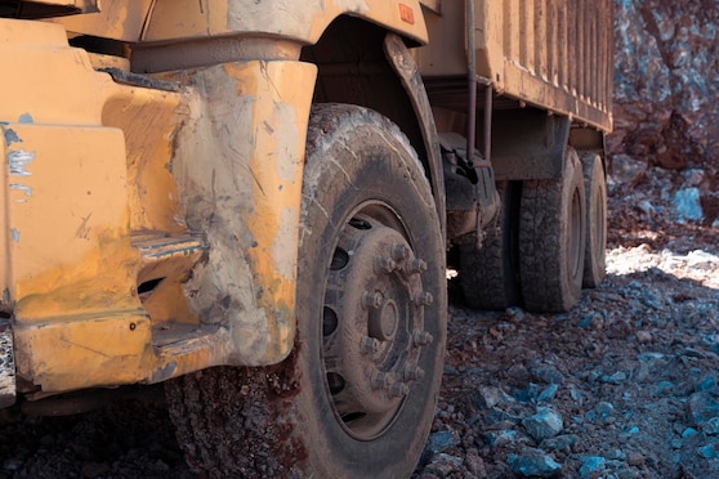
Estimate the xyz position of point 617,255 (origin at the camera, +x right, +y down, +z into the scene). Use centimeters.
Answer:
(270, 17, 892)

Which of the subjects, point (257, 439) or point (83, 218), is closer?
point (83, 218)

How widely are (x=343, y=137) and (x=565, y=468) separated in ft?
4.40

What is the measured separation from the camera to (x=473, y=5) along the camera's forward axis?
126 inches

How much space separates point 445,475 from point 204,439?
2.99 ft

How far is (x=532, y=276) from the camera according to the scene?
516 centimetres

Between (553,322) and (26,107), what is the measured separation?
4198 mm

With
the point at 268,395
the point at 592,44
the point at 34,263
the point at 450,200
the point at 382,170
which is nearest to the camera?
the point at 34,263

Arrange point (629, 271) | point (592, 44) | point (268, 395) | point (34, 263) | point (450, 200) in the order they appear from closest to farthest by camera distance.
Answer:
point (34, 263)
point (268, 395)
point (450, 200)
point (592, 44)
point (629, 271)

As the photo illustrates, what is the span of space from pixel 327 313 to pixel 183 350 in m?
0.50

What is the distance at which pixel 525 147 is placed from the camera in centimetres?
485

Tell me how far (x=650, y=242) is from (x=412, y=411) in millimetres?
8320

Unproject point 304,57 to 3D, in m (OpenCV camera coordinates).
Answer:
(-0.17, -0.58, 2.70)

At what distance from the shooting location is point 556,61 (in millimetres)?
4877

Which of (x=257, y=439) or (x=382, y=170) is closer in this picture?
(x=257, y=439)

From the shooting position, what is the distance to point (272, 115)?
5.85 feet

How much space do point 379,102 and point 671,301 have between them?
12.3ft

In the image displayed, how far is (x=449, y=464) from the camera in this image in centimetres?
262

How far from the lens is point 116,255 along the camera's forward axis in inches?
60.2

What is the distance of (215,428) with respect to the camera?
189 cm

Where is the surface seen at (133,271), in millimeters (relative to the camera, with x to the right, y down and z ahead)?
(-417, 58, 1567)

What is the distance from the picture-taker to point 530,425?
303 centimetres
